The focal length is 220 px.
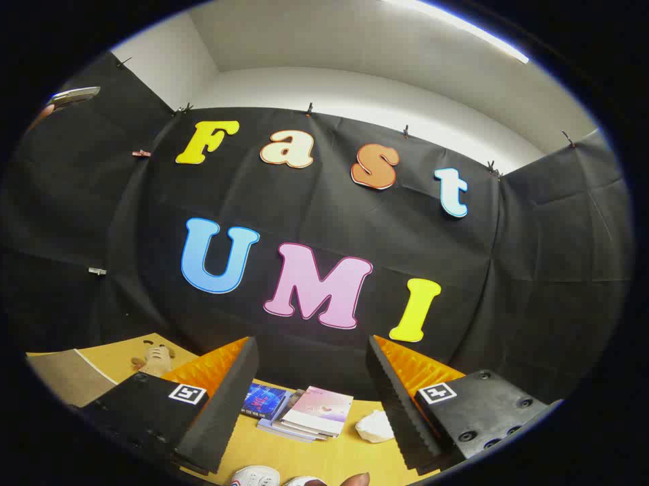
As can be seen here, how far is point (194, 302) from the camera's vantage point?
30.70 inches

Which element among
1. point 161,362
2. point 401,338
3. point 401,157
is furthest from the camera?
point 401,157

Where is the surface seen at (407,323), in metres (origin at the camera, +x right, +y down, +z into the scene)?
(0.324, 0.352, 0.759)

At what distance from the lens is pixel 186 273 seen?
794mm

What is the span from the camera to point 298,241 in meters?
0.821

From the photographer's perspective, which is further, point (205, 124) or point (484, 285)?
point (205, 124)

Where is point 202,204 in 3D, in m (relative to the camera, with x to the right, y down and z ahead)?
(-0.533, -0.202, 0.859)

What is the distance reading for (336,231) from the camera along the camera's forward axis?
0.825 metres

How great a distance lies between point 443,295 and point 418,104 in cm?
123.8

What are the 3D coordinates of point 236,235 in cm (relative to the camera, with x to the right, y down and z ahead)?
(-34.5, -3.4, 82.3)

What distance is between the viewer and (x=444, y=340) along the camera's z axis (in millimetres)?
741

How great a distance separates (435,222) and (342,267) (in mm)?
448

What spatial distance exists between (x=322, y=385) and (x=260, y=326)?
37.0 centimetres

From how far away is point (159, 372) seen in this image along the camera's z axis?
42.5cm

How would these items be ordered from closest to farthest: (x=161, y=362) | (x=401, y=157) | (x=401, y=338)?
(x=161, y=362), (x=401, y=338), (x=401, y=157)

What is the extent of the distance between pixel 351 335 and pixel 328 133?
1000 millimetres

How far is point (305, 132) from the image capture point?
0.926 meters

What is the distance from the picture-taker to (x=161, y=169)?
35.54 inches

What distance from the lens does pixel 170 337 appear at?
774 mm

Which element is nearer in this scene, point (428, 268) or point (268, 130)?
point (428, 268)

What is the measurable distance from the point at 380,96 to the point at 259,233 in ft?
3.796

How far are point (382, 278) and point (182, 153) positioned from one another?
1212mm

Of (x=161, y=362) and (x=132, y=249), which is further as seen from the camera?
(x=132, y=249)
